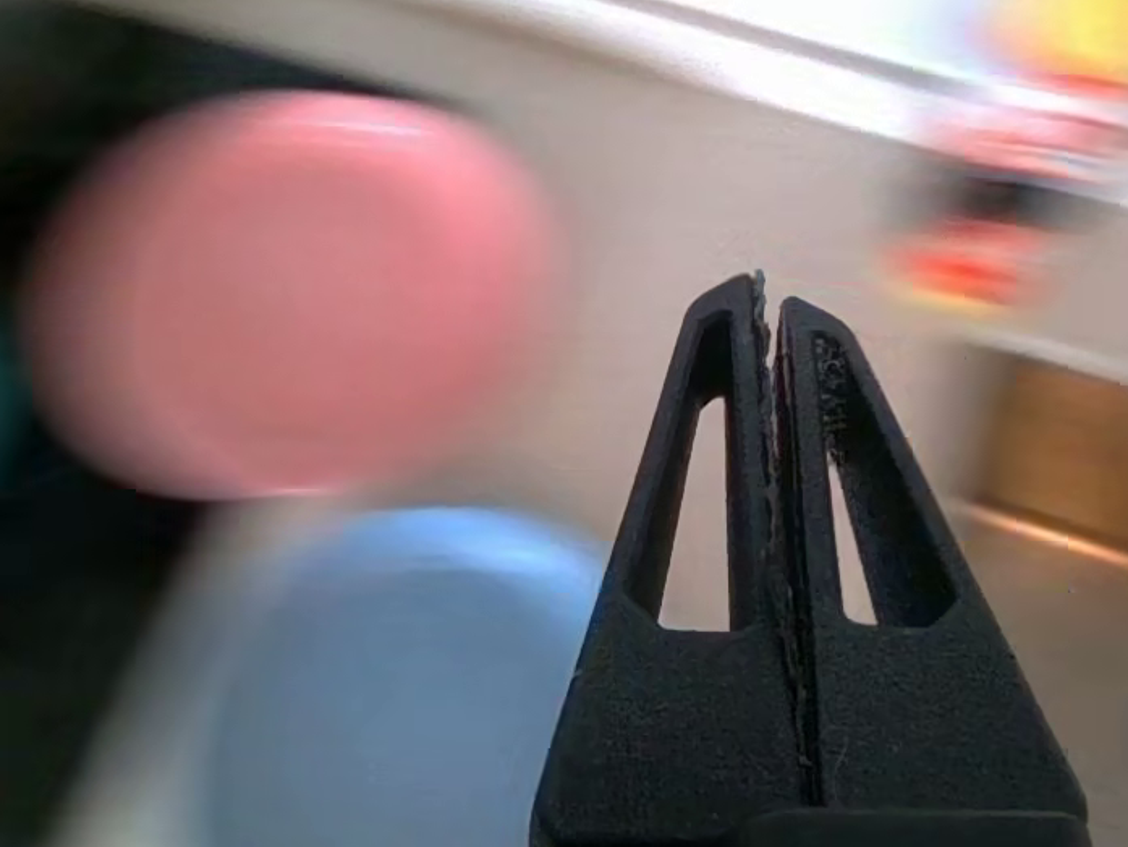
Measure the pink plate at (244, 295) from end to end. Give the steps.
True size ≈ 24.5 cm
Endpoints: (31, 295), (541, 295)
Size in pixels = 541 - 31 = 510 px
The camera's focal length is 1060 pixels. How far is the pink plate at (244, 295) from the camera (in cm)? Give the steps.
Distance from the camera = focal length * true size / size in pixels = 1060 * 24.5 / 510 = 50.9 cm
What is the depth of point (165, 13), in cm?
57.0
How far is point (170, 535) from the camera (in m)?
0.464
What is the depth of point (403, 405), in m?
0.486
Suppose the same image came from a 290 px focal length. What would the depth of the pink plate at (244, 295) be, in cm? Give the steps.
Distance from the camera = focal length * true size / size in pixels = 290 * 24.5 / 510 = 13.9 cm
